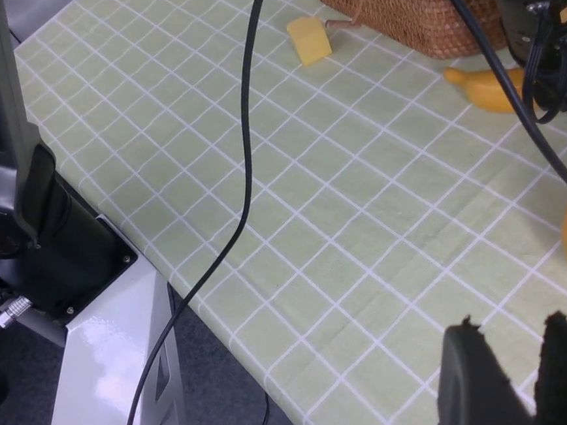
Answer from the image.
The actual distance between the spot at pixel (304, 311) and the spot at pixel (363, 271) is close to 5.9 cm.
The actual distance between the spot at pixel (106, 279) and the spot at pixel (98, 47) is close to 40.0 cm.
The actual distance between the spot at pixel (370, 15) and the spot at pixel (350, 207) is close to 22.6 cm.
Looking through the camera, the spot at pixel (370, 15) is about 63.1 cm away.
